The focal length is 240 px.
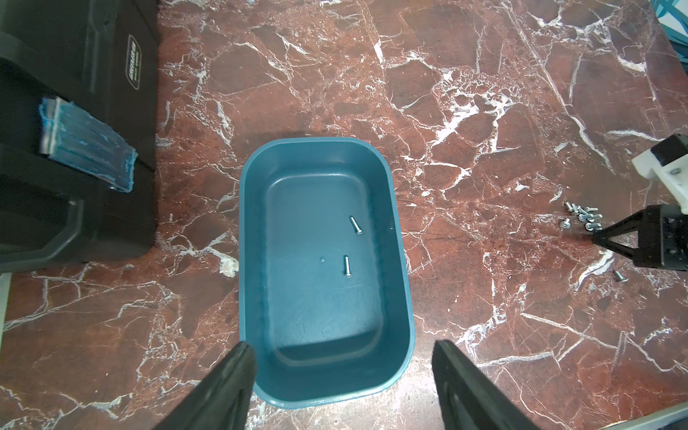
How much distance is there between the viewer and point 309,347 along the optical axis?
27.8 centimetres

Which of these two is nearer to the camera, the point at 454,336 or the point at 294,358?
the point at 294,358

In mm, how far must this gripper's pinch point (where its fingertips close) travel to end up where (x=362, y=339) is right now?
213

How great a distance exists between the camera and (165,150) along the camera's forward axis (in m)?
0.312

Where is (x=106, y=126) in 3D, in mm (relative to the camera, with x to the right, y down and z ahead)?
(-204, -72, 207)

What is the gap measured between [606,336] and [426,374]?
0.269 meters

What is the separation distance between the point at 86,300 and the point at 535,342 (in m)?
0.544

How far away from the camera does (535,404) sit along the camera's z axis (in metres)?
0.298

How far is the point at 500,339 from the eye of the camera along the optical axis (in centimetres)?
31.2

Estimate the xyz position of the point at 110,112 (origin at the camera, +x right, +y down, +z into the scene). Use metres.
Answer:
(-0.214, -0.088, 0.221)

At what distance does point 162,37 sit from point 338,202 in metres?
0.346

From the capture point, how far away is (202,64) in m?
0.348

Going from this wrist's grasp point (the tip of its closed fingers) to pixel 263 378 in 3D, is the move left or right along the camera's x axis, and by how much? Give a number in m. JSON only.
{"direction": "left", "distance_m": 0.074}

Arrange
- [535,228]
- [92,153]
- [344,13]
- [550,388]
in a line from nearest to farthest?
[92,153] < [550,388] < [535,228] < [344,13]

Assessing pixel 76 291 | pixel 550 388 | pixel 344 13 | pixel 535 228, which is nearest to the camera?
pixel 76 291

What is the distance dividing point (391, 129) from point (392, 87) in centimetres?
7.2

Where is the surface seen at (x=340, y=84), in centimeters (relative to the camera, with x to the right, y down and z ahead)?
(-0.3, -18.9, 37.1)

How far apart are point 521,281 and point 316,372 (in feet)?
0.973

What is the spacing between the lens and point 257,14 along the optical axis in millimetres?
382

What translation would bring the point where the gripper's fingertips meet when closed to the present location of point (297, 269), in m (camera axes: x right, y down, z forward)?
(-0.055, 0.012, 0.200)

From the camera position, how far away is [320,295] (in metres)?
0.292

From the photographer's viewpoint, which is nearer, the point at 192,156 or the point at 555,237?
the point at 192,156

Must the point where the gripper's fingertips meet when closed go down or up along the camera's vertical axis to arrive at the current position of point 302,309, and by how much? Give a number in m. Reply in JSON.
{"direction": "down", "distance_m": 0.055}

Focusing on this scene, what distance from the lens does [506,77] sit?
419 mm

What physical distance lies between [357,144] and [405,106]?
0.503 ft

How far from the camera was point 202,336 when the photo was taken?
10.58 inches

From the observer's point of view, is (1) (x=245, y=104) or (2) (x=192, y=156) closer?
(2) (x=192, y=156)
